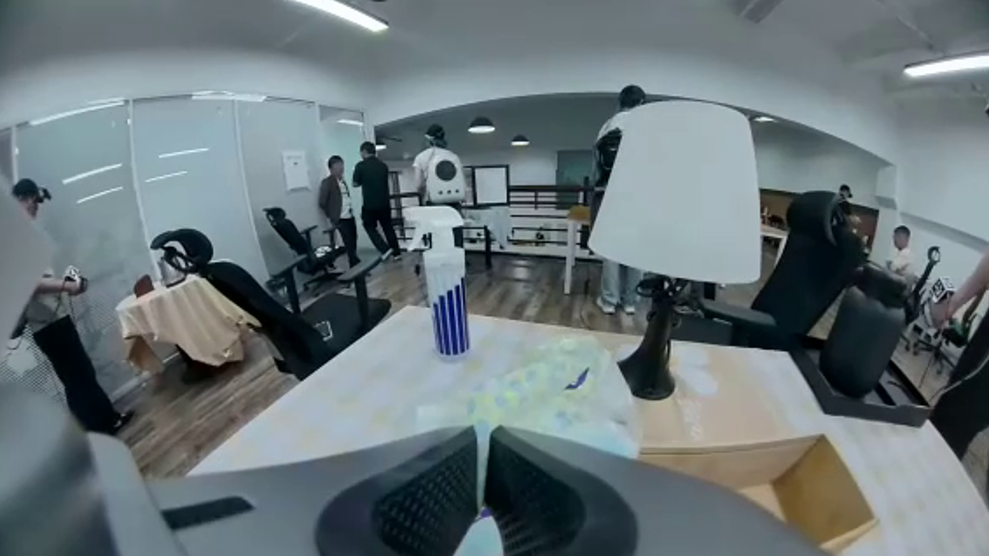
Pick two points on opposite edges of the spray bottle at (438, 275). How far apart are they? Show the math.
Real span ≈ 23.0 cm
Endpoints: (432, 207), (446, 357)
Apparent span = √((446 - 432)² + (357 - 207)²) = 151 px
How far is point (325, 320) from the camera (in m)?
1.151
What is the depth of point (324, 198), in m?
2.744
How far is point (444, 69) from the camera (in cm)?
267.8
